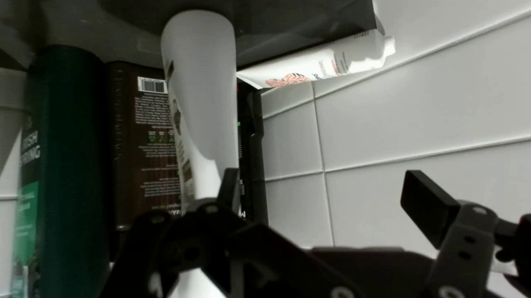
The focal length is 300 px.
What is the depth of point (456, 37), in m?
0.22
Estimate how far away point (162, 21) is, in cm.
20.1
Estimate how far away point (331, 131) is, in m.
0.28
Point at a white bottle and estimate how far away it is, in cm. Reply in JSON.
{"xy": [353, 55], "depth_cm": 23.0}
